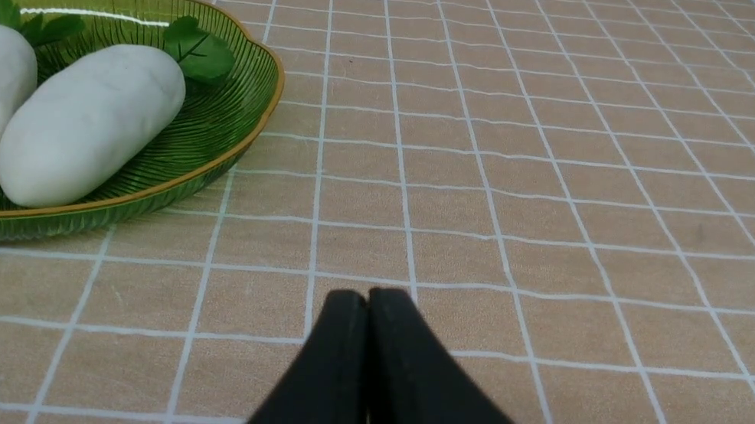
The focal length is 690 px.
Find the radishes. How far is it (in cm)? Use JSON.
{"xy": [31, 109], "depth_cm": 33.4}
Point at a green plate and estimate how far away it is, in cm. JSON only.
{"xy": [208, 125], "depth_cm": 40.7}
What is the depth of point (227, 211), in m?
0.360
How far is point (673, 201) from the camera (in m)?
0.415
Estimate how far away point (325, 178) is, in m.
0.394
